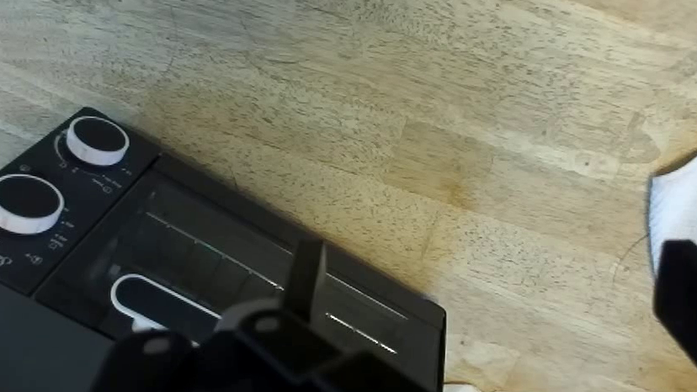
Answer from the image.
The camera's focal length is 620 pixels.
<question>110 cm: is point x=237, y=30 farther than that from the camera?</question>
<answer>no</answer>
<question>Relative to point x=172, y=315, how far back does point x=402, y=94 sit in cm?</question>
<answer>approximately 9.2 cm</answer>
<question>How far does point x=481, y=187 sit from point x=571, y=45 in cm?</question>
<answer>approximately 13.8 cm</answer>
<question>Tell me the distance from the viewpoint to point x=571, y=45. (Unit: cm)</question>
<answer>approximately 46.9 cm</answer>
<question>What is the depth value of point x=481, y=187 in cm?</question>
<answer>approximately 53.2 cm</answer>
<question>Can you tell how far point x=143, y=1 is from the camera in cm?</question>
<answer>approximately 49.7 cm</answer>
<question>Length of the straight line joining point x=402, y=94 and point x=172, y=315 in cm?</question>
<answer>approximately 24.4 cm</answer>
